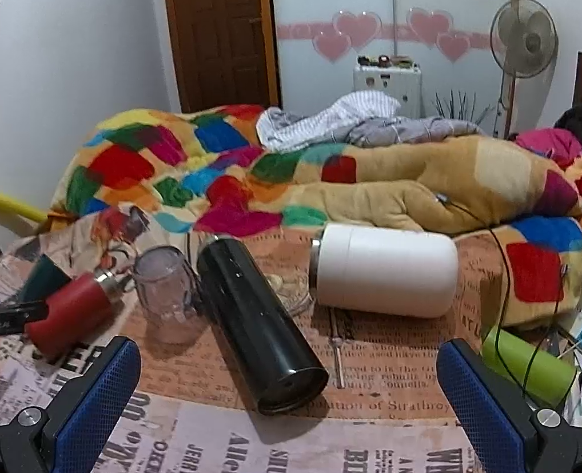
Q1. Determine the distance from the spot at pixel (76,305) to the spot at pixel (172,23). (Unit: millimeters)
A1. 2839

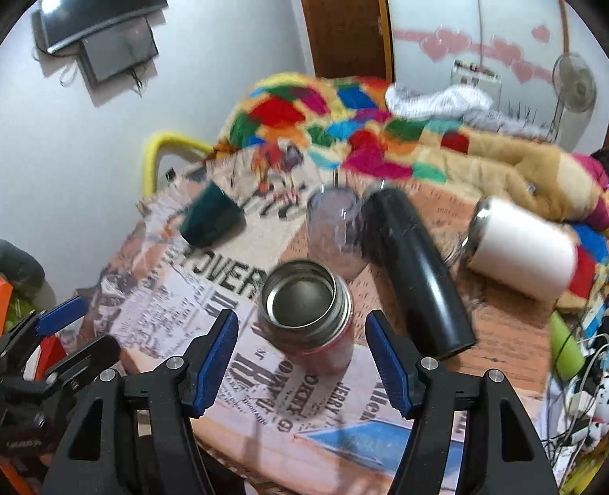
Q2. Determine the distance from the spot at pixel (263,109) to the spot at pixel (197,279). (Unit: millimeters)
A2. 587

